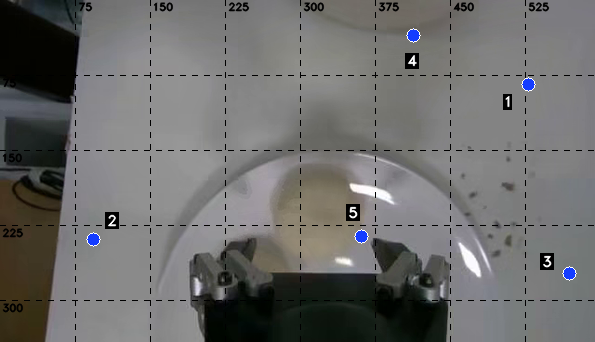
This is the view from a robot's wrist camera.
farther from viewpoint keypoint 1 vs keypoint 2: keypoint 1
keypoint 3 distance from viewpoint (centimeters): 31.2
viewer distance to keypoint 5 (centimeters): 29.4
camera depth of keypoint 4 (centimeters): 32.1
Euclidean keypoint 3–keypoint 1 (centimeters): 20.2
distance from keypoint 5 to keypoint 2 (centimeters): 25.0
